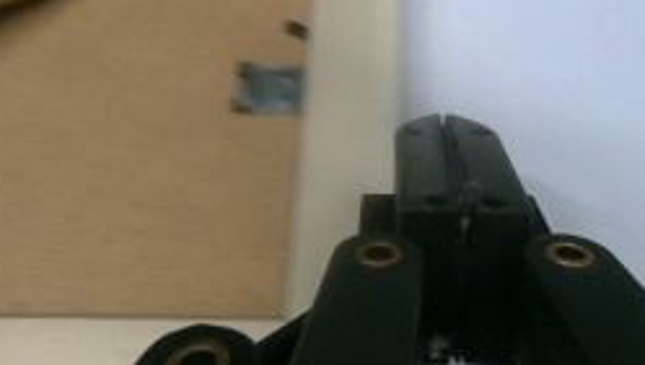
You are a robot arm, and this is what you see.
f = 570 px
A string stretched from the spot at pixel (x=423, y=97) to the spot at pixel (x=594, y=29) would measure 5.9 cm.
The spot at pixel (x=154, y=203) is at a depth of 12.9 cm.
The camera is separated from the spot at pixel (x=418, y=104) by 15.2 cm.
The depth at the spot at pixel (x=190, y=182) is 13.0 cm.
A straight line from the spot at pixel (x=418, y=104) to the spot at pixel (x=154, y=203) would be 7.2 cm long.
The distance between the lens and the spot at pixel (x=237, y=304) is 11.2 cm.
From where the picture was taken, the spot at pixel (x=534, y=363) is about 7.1 cm away.
From the viewpoint of this photo, the spot at pixel (x=423, y=97) is 15.4 cm away.
